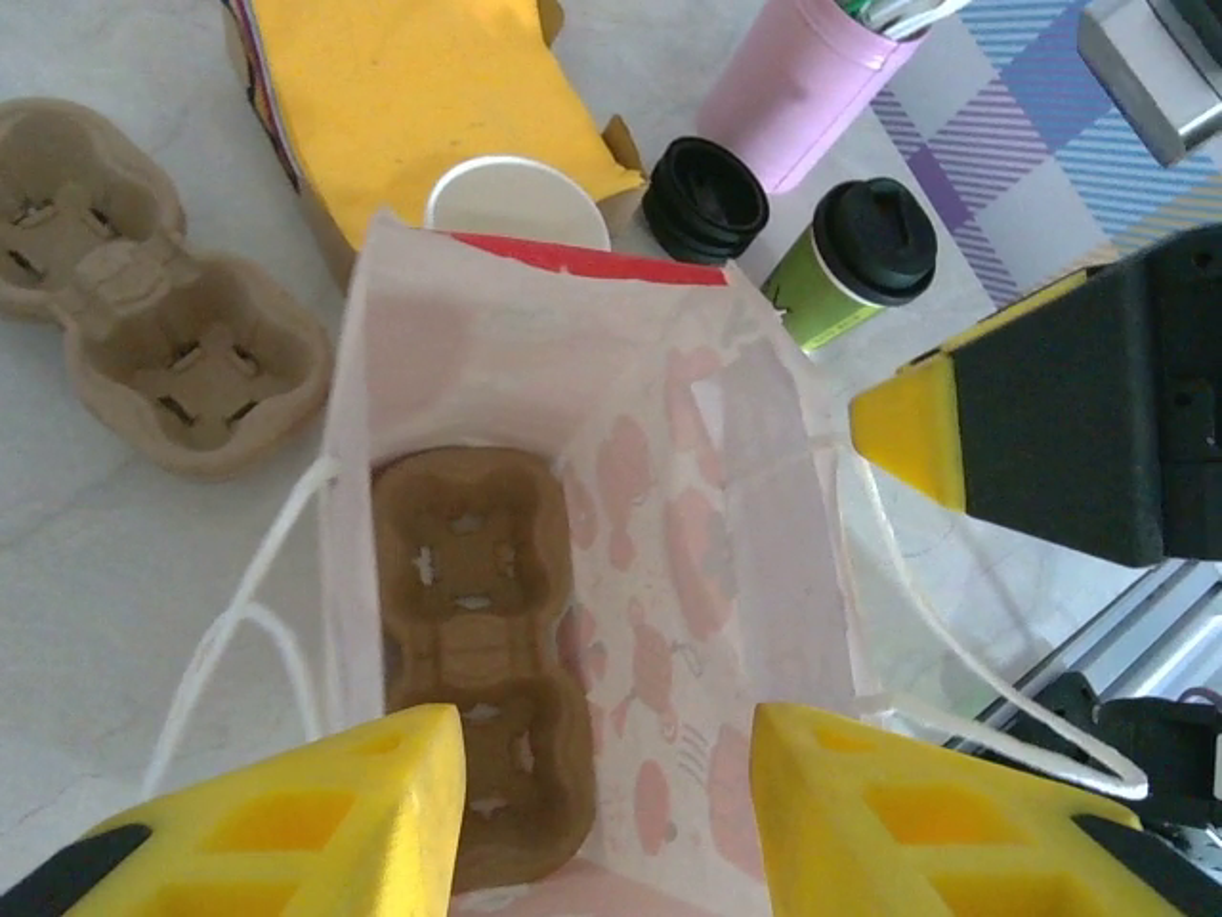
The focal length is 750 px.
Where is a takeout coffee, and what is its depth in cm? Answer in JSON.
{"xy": [854, 258], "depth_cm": 46.1}
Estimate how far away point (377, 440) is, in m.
0.362
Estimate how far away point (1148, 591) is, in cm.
62.3
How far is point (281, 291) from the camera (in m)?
0.388
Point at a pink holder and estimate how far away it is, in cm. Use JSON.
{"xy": [802, 77], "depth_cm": 51.4}
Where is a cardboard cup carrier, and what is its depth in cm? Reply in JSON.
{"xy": [468, 631], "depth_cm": 37.7}
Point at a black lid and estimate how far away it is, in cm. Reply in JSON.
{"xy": [703, 197], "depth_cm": 54.6}
